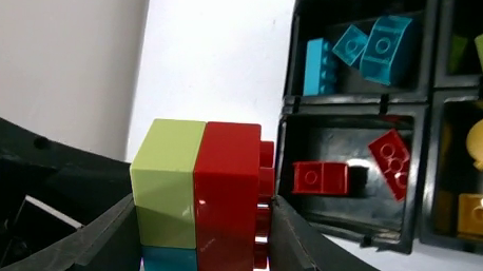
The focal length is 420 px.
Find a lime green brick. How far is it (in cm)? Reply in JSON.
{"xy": [161, 170], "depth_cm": 12.1}
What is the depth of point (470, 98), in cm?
30.1
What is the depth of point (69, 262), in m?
0.085
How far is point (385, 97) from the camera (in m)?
0.348
